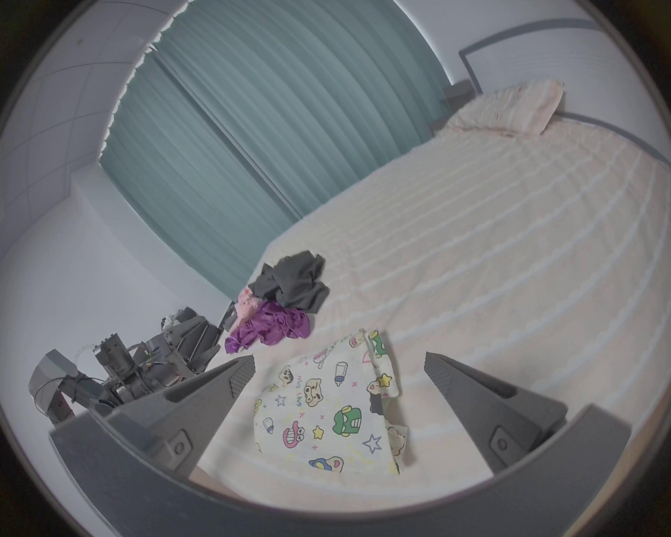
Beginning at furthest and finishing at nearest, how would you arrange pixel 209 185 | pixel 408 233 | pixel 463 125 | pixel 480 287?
1. pixel 209 185
2. pixel 463 125
3. pixel 408 233
4. pixel 480 287

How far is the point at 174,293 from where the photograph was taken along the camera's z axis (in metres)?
1.707

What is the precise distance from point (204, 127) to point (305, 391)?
75.56 inches

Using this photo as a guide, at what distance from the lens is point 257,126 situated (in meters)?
1.118

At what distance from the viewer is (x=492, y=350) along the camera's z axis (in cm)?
18.1

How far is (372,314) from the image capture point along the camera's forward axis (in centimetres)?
36.0

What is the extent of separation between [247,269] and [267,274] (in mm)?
1697

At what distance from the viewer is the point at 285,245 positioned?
1.122m

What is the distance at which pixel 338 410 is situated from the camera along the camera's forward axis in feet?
0.715

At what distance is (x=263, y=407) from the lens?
0.291 meters

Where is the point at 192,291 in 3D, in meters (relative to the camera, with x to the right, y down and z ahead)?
(-1.809, 0.280, 1.911)

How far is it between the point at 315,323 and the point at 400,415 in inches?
11.55

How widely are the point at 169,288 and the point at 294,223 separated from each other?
1711 mm

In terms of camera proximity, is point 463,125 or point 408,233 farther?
point 463,125

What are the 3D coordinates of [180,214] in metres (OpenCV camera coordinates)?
(-1.684, -0.604, 1.553)

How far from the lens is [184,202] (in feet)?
4.849

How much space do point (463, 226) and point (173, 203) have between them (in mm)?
2392

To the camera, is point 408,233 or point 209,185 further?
point 209,185

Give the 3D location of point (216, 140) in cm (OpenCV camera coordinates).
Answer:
(-99.5, -108.4, 114.1)

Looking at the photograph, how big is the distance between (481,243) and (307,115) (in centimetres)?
144.7

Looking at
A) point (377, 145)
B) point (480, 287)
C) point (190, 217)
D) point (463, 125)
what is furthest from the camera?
point (190, 217)

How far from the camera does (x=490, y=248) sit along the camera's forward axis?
0.276 m

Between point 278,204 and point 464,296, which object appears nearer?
point 464,296
